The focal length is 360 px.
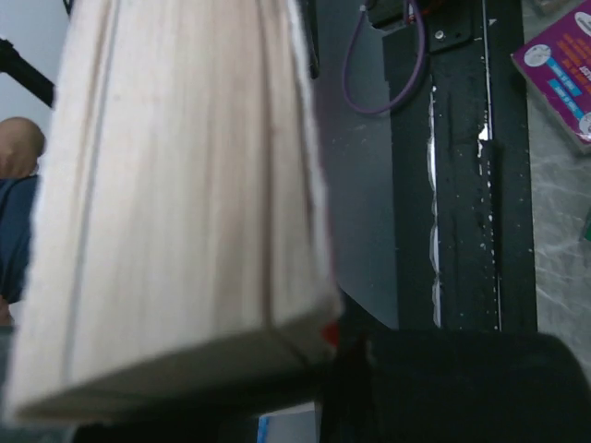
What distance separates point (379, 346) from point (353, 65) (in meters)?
0.56

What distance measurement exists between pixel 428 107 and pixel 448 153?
0.07 meters

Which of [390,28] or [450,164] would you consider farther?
[390,28]

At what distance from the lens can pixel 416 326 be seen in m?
0.45

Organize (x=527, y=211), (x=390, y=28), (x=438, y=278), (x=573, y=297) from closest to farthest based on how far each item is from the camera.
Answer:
(x=573, y=297) < (x=527, y=211) < (x=438, y=278) < (x=390, y=28)

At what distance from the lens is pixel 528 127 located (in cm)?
39.5

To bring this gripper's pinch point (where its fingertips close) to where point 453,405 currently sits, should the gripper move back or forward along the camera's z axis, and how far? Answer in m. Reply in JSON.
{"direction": "back", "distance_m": 0.119}

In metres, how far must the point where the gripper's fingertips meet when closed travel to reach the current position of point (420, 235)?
0.34

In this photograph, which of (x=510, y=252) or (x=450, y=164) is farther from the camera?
(x=450, y=164)

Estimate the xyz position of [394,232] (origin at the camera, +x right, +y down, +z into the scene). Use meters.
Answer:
(0.120, 0.016, 0.474)

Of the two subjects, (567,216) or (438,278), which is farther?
(438,278)

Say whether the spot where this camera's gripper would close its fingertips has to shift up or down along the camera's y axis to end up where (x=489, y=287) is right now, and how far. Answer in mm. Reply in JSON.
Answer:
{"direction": "down", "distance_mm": 58}

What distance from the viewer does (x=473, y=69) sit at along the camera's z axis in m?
0.43

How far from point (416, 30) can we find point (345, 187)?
0.23 meters

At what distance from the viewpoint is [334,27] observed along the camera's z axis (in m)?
0.56

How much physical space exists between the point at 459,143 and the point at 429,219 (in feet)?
0.32

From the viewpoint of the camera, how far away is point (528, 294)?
0.39 metres

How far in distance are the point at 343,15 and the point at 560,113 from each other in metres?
0.34

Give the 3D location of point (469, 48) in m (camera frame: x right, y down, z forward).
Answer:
(0.202, -0.208, 0.435)

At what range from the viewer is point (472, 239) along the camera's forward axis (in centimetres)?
41.9

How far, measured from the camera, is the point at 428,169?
1.489 ft

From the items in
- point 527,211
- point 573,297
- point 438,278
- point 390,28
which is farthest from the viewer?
point 390,28

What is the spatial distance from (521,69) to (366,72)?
20.2 centimetres

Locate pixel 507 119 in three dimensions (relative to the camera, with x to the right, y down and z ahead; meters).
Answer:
(0.233, -0.114, 0.409)

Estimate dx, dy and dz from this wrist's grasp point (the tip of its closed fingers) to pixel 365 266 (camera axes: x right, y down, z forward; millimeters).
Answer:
(91, 45, 348)

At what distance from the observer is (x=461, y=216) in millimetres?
428

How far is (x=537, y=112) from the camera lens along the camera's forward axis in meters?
0.39
